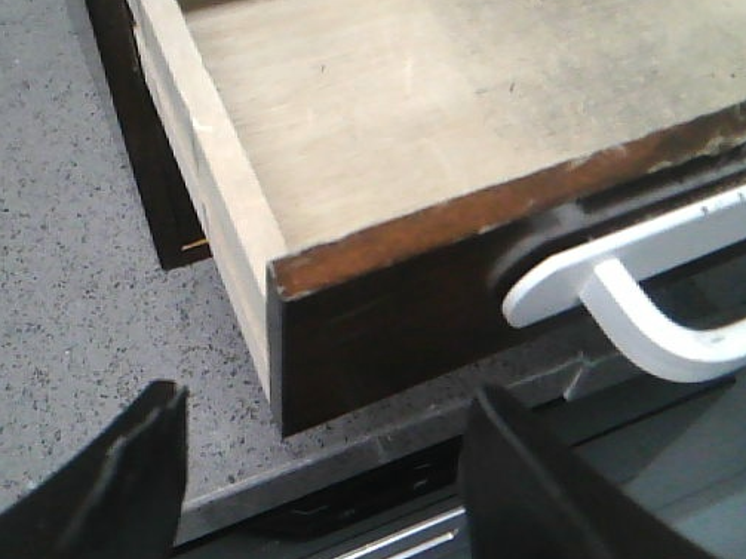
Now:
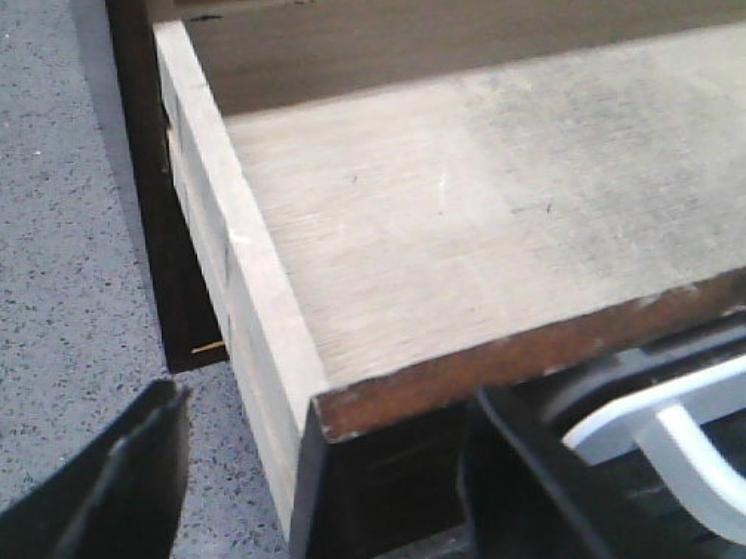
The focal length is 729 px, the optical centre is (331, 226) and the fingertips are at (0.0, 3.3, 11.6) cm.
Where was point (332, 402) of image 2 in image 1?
[286, 266]
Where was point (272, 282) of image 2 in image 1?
[235, 167]
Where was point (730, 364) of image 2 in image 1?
[662, 219]
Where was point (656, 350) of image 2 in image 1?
[593, 210]
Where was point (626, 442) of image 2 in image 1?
[569, 298]
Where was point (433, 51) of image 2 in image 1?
out of view
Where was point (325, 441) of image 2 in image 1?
[281, 300]
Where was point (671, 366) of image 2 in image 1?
[606, 224]
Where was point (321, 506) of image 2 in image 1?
[287, 359]
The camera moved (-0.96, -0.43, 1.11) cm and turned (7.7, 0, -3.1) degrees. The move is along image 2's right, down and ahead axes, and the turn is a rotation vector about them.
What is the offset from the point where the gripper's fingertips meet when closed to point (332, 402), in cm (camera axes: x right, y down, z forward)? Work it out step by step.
In image 1: (286, 266)
Lens distortion: small
With the camera's turn undone = (286, 266) rotated by (-7.7, 0, 3.1) degrees = (280, 363)
Parallax in x = 280 - 332 = -52 px
Pixels from centre = 280 - 331 = -51 px
Depth = (focal length × move right - pixels from centre × move ahead) / parallax = (729 × (-0.96) - (-51) × 1.11) / (-52) = (-699.84 - (-56.61)) / (-52) = -643.23 / (-52) = 12.4 cm
Right of the camera = (x - centre x) × depth / focal length = (332 - 331) × 12.4 / 729 = 0.0 cm
Down from the camera = (y - centre y) × depth / focal length = (402 - 226) × 12.4 / 729 = 3.0 cm
Offset = (right, down, depth) - fingertips = (0.0, 3.0, 12.4) - (0.0, 3.3, 11.6) = (0.0, -0.3, 0.8) cm
Is that point where the fingertips would close? maybe
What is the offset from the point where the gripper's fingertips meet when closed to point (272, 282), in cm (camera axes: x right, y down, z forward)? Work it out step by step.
In image 1: (235, 167)
Lens distortion: small
With the camera's turn undone = (235, 167) rotated by (-7.7, 0, 3.1) degrees = (236, 260)
Parallax in x = 236 - 272 = -36 px
Pixels from centre = 236 - 331 = -95 px
Depth = (focal length × move right - pixels from centre × move ahead) / parallax = (729 × (-0.96) - (-95) × 1.11) / (-36) = (-699.84 - (-105.45)) / (-36) = -594.39 / (-36) = 16.5 cm
Right of the camera = (x - centre x) × depth / focal length = (272 - 331) × 16.5 / 729 = -1.3 cm
Down from the camera = (y - centre y) × depth / focal length = (282 - 226) × 16.5 / 729 = 1.3 cm
Offset = (right, down, depth) - fingertips = (-1.3, 1.3, 16.5) - (0.0, 3.3, 11.6) = (-1.3, -2.0, 4.9) cm
Is that point where the fingertips would close? no
